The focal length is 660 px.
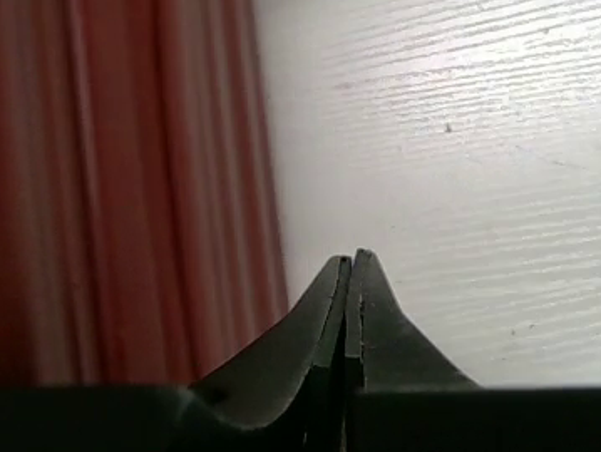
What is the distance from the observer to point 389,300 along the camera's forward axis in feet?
0.374

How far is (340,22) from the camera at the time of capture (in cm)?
26.9

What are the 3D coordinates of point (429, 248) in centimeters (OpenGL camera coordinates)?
(5.2, -0.9, -26.2)

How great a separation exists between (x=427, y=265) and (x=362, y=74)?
82mm

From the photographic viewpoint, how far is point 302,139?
0.273 metres

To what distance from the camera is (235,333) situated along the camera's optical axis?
0.782ft

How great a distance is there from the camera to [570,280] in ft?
0.817

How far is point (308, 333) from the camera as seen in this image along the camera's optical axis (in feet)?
0.325

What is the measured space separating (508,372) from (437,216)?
2.63 inches

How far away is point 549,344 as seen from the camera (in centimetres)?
25.1

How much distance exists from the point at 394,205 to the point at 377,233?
1.3 cm

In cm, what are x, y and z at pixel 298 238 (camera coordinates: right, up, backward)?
(0.0, -0.5, -27.4)

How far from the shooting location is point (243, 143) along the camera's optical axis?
0.253 m

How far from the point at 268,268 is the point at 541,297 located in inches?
4.20

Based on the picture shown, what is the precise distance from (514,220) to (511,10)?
0.084 m

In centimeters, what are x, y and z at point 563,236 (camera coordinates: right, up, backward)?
(10.3, -0.4, -24.9)

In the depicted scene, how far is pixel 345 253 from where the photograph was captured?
0.270 meters

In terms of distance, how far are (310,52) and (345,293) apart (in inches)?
6.93
